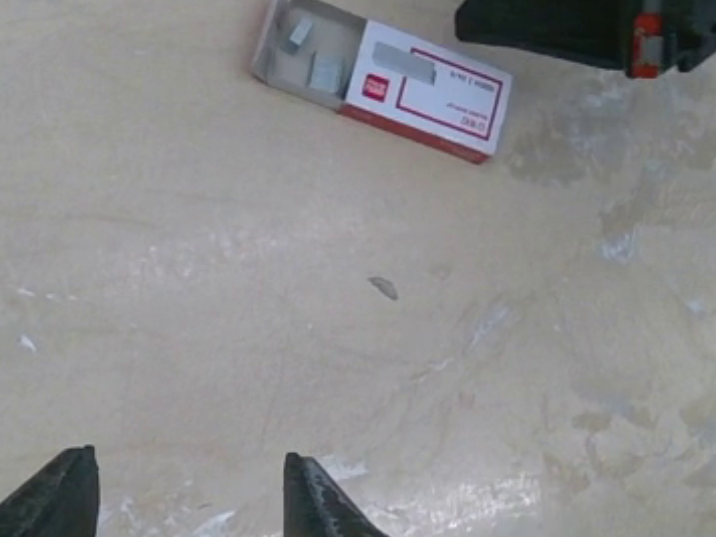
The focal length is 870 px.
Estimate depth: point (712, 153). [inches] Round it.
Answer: 17
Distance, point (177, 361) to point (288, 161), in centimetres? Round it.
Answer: 9
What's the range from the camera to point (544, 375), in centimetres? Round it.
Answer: 39
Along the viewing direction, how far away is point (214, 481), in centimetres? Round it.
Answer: 34
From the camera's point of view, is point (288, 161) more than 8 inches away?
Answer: Yes.
